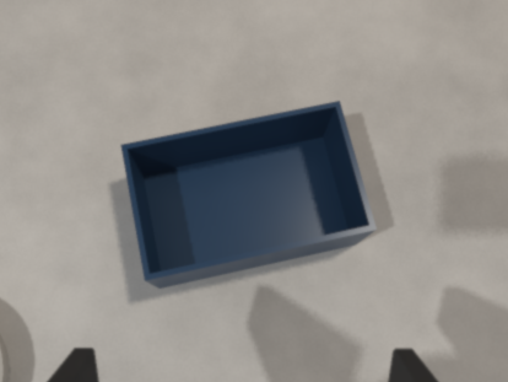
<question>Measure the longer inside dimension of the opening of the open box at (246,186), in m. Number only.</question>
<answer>0.095</answer>
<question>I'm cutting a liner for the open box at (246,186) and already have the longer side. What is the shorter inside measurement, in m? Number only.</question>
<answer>0.056</answer>
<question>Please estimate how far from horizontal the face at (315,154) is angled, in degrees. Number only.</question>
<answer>0</answer>
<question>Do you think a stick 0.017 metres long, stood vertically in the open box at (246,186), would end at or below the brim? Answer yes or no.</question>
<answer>Yes.</answer>
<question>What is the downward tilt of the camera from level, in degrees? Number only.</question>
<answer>74</answer>
